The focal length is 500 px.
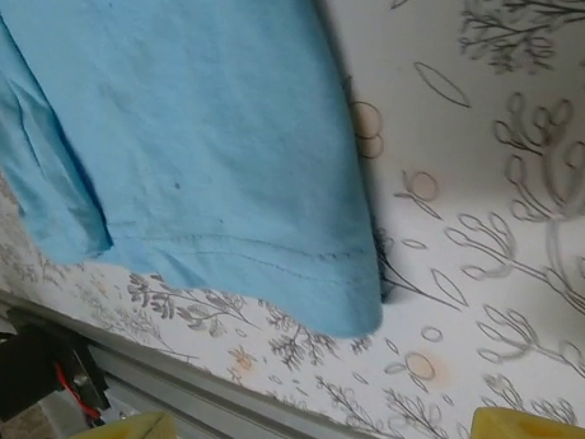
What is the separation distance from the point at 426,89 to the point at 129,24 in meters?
0.101

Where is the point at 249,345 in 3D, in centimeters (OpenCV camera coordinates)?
(-1.7, 5.1, 20.0)

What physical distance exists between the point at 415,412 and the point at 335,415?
0.041 meters

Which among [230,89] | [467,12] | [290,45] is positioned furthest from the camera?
[230,89]

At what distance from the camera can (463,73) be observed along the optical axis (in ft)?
0.305

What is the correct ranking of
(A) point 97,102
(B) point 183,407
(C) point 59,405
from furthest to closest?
(C) point 59,405 > (B) point 183,407 > (A) point 97,102

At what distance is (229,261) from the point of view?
0.167 metres

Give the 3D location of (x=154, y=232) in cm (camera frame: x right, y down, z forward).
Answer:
(-5.2, 0.5, 19.2)

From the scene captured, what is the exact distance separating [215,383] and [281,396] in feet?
0.190

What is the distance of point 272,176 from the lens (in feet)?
0.452

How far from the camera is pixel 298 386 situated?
0.187 metres

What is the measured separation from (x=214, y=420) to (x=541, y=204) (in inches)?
8.98

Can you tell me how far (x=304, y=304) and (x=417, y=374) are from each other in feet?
0.124

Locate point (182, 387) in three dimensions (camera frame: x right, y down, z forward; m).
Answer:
(-0.063, 0.097, 0.286)

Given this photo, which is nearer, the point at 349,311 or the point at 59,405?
the point at 349,311

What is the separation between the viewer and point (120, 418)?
15.32 inches

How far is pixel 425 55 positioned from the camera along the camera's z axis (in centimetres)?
9.7

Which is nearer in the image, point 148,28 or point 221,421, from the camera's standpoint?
point 148,28

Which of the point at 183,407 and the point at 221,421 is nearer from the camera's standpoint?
the point at 221,421

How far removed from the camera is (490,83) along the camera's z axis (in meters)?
0.090

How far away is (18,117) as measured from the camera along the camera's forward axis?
241 mm

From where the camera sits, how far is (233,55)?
130mm

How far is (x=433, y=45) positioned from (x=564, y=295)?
0.056 metres
